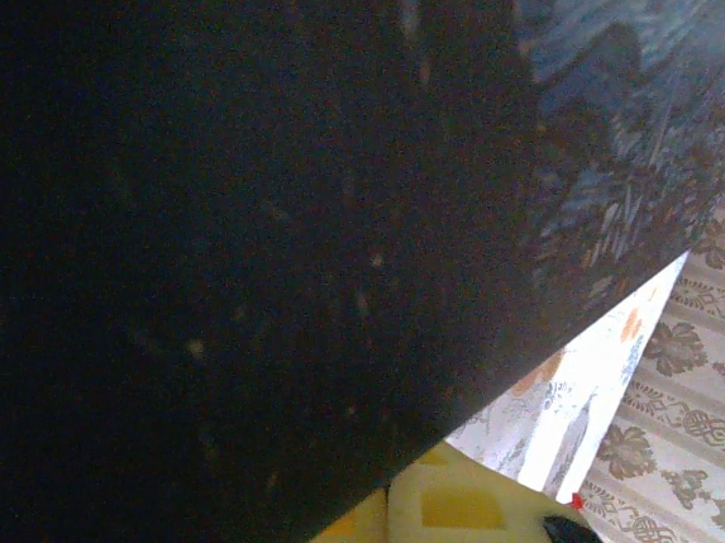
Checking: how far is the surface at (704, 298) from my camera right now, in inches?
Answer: 22.4
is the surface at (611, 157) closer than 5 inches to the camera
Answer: Yep.
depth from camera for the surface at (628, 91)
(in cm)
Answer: 6.6
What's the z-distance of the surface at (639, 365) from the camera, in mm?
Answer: 597
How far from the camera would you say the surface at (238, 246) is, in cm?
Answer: 4.0
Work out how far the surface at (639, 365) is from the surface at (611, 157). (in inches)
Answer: 24.6
